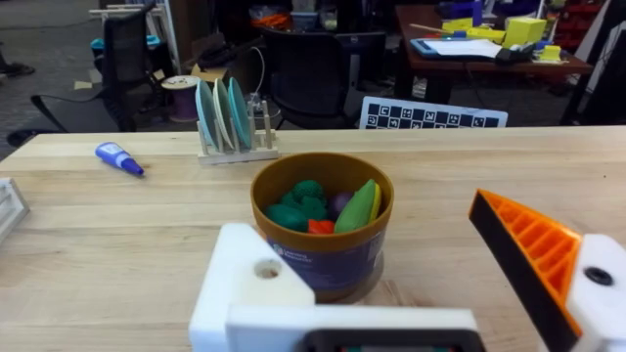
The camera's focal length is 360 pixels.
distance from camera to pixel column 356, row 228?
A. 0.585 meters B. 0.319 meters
B
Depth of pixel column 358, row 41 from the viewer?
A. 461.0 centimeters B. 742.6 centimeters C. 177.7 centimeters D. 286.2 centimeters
D
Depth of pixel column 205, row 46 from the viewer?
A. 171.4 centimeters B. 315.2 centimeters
B
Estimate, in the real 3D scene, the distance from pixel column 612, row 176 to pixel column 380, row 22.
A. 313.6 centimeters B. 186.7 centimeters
A
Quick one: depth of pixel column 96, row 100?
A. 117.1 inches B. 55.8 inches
B
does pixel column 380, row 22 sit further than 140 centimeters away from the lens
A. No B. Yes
B
